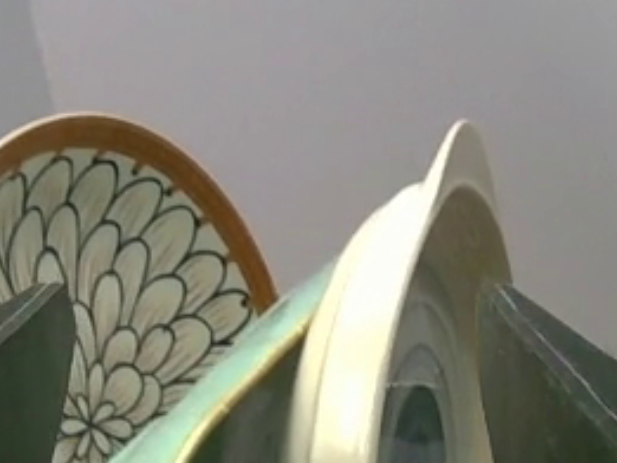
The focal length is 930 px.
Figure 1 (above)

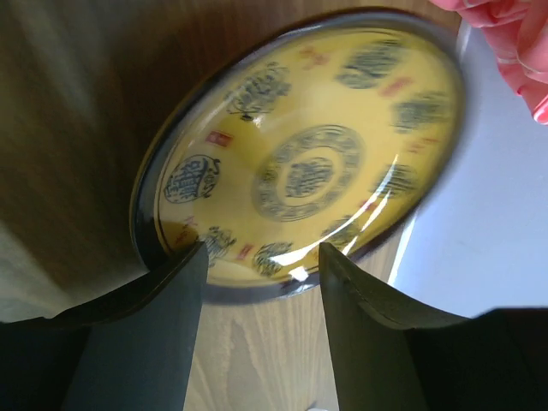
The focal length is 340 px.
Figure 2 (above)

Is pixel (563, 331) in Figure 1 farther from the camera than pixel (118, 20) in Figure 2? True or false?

True

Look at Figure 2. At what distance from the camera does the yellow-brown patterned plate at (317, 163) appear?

14.1cm

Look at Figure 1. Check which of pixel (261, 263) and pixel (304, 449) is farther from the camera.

Pixel (261, 263)

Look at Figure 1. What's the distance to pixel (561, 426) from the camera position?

10.1cm

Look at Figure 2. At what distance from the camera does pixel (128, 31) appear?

9.2cm

